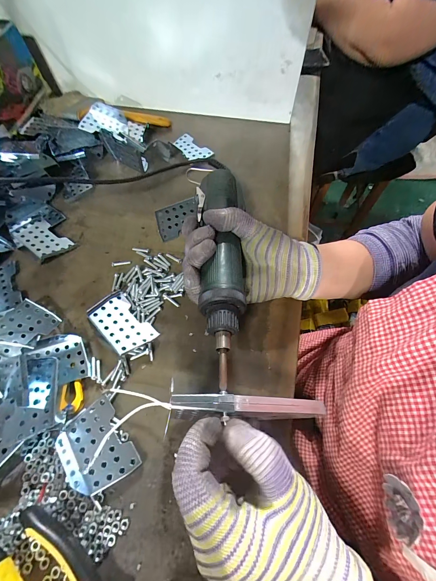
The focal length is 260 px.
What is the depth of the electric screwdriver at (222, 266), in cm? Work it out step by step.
Edges: (220, 168), (223, 393)
True size across the line of sight ≈ 22.5 cm
Size in pixels = √((223 - 220)² + (393 - 168)²) = 225 px
Distance from the camera = focal length · true size / size in pixels = 260 · 22.5 / 225 = 26.0 cm
